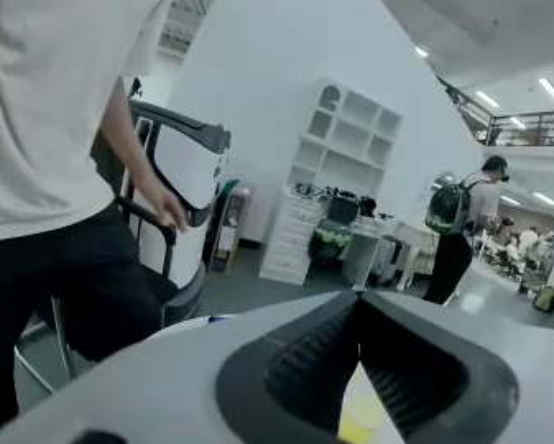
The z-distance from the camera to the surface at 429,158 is 99.6 inches.
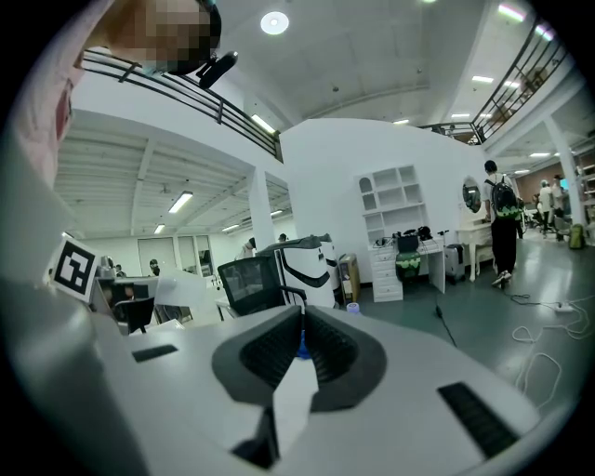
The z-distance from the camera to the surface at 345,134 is 87.7 inches.
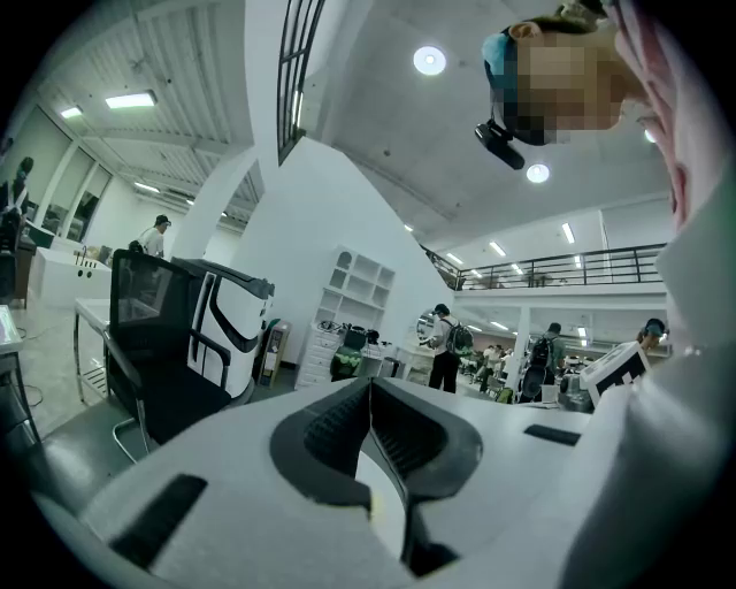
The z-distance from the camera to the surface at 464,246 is 274.6 inches.
